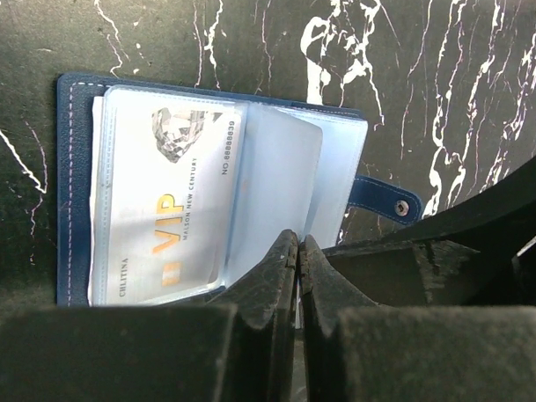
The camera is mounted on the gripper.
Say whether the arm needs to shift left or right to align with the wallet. left
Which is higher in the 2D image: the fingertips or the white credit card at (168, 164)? the white credit card at (168, 164)
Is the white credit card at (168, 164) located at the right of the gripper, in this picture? no
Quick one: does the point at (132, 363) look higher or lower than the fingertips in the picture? lower
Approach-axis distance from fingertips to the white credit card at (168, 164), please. approximately 1.3 inches
